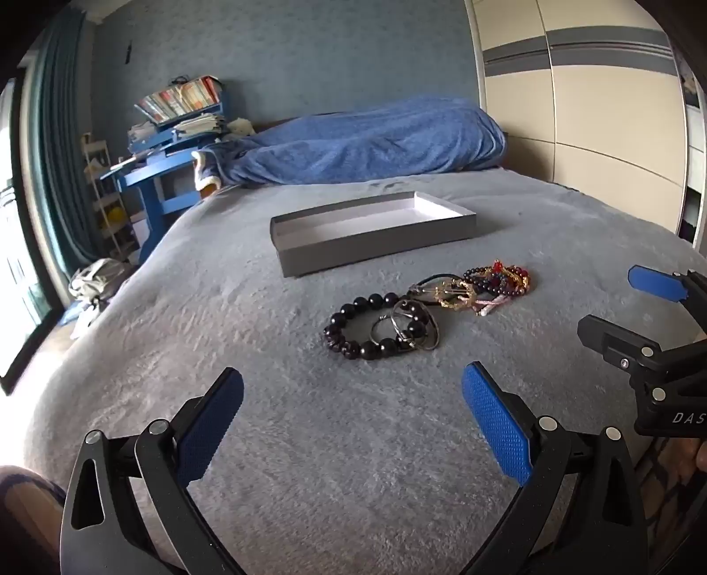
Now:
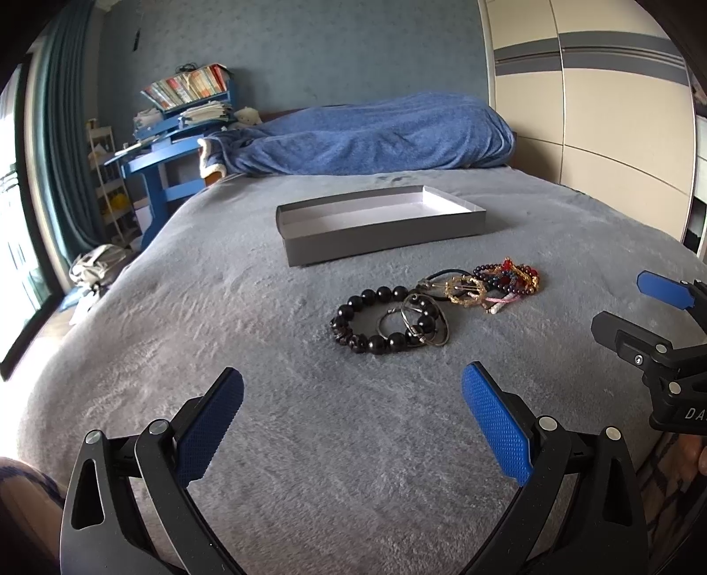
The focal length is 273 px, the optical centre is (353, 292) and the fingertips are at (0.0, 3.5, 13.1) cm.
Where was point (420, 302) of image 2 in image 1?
[410, 307]
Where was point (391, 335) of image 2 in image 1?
[382, 340]
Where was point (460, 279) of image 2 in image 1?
[450, 283]
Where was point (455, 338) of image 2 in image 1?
[445, 341]
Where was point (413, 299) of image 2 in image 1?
[403, 305]
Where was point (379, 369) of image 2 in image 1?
[371, 374]
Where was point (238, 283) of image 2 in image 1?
[235, 294]
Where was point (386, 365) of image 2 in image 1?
[377, 369]
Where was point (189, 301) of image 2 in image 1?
[188, 313]
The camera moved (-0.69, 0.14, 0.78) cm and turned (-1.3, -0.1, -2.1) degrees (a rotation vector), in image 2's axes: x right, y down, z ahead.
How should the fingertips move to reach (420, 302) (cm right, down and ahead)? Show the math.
Same point in image 1: (410, 307)
Lens distortion: small
Without the rotation = (410, 307) rotated by (1.3, 0.1, 2.1) degrees = (410, 303)
Parallax in x = 410 - 420 = -10 px
Pixels from centre = 410 - 353 = 57 px
Depth = (focal length * move right - pixels from centre * move ahead) / parallax = (273 * (-0.69) - 57 * 0.78) / (-10) = (-188.37 - 44.46) / (-10) = -232.83 / (-10) = 23.3 cm
Right of the camera = (x - centre x) * depth / focal length = (420 - 353) * 23.3 / 273 = 5.7 cm
Down from the camera = (y - centre y) * depth / focal length = (302 - 292) * 23.3 / 273 = 0.9 cm
Offset = (right, down, depth) - fingertips = (5.7, 0.9, 23.3) - (0.0, 3.5, 13.1) = (5.7, -2.6, 10.2) cm
Between the fingers? no
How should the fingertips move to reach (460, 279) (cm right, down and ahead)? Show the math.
Same point in image 1: (450, 283)
Lens distortion: small
Without the rotation = (450, 283) rotated by (1.3, 0.1, 2.1) degrees = (451, 280)
Parallax in x = 451 - 460 = -9 px, too small to triangulate
Estimated depth ≈ 25.4 cm
Right of the camera ≈ 10.5 cm
Down from the camera ≈ -1.3 cm
Offset = (right, down, depth) - fingertips = (10.5, -1.3, 25.4) - (0.0, 3.5, 13.1) = (10.5, -4.8, 12.3) cm
Between the fingers? no
